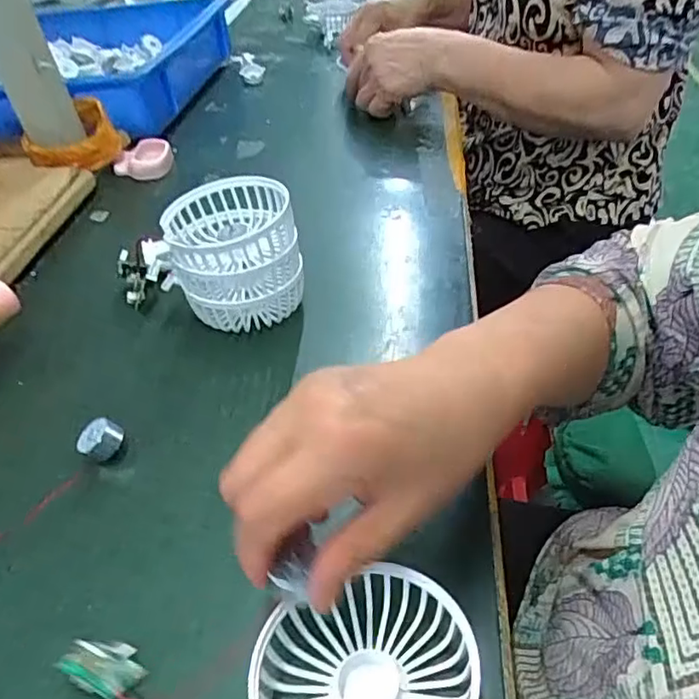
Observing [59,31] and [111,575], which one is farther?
[59,31]

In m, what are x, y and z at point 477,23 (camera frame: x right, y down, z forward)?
(0.169, -0.410, 0.780)

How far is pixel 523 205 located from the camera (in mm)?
746

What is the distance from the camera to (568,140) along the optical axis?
27.62 inches

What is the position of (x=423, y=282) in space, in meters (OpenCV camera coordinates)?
(0.062, -0.051, 0.469)

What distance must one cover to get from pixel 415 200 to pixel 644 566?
39.1cm

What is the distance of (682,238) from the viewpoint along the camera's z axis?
32.8 cm

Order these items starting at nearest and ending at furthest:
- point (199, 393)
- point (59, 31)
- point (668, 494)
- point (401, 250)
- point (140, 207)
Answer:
1. point (668, 494)
2. point (199, 393)
3. point (401, 250)
4. point (140, 207)
5. point (59, 31)

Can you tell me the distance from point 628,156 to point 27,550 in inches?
28.72

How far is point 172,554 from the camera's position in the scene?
0.299 m

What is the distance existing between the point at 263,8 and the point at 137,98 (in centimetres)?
50.2

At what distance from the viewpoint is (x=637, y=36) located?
56.3 cm

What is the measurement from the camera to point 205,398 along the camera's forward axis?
0.389 meters

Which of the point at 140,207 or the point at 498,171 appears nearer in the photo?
the point at 140,207

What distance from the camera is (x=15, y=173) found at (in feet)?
1.988

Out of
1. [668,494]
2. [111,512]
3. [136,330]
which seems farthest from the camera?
[136,330]

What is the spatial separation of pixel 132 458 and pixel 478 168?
613 mm

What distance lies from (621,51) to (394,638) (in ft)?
1.914

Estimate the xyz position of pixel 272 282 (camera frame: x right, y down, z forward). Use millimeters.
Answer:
(-52, -44, 421)

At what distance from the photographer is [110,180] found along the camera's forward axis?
0.615 meters

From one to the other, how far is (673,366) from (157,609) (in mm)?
318

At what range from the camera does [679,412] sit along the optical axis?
0.375 metres

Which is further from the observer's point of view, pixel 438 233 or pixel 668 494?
pixel 438 233
